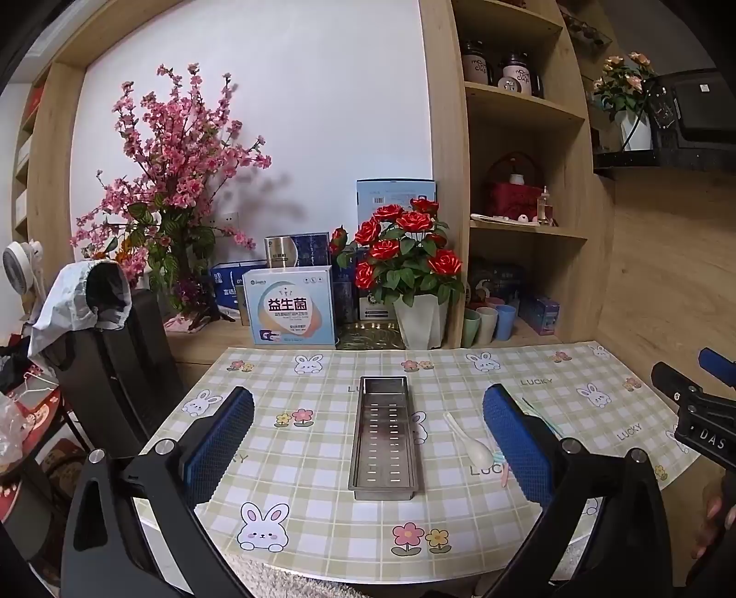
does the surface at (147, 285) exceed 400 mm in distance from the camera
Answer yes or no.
Yes.

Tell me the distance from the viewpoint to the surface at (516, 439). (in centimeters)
Around 8.1 cm.

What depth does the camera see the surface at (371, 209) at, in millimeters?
Around 927 mm.

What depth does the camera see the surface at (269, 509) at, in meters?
Around 0.315 m.

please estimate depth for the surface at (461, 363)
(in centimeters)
Around 69.2 cm.

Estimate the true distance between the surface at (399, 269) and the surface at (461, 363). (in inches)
Around 11.4 in.

